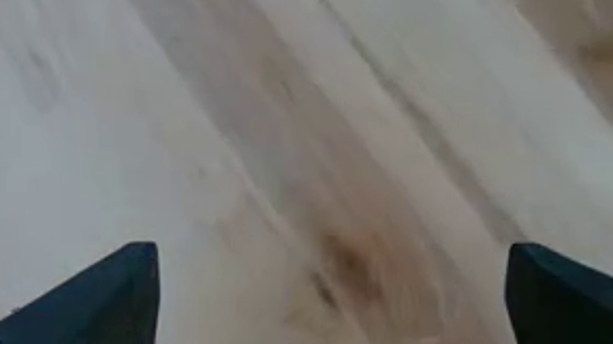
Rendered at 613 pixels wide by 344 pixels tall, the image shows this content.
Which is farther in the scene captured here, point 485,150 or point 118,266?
point 485,150

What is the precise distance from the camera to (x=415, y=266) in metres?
0.188

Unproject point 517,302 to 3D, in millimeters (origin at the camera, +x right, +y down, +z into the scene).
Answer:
(31, 19, 105)

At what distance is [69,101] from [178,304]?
0.215ft

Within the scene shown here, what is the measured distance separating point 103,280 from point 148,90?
0.374ft

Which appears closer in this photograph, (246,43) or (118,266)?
(118,266)

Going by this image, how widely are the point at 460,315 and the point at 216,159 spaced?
0.078m

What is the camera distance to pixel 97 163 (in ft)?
0.631

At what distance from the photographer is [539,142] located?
0.190 meters

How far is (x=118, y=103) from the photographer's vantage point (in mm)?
194

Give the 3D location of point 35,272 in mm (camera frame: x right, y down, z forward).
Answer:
(-76, 28, 190)

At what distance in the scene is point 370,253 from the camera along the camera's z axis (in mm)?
189

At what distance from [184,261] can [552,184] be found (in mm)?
102

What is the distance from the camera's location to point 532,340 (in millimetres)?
99

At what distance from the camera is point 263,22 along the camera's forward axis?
0.195 m

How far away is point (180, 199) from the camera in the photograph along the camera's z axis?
0.627 ft

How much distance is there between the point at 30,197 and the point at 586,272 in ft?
0.495

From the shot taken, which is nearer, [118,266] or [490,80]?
[118,266]

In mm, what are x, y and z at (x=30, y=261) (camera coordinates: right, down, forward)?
(-77, 25, 190)

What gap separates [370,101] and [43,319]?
0.130 meters

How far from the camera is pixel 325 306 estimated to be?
0.614 feet
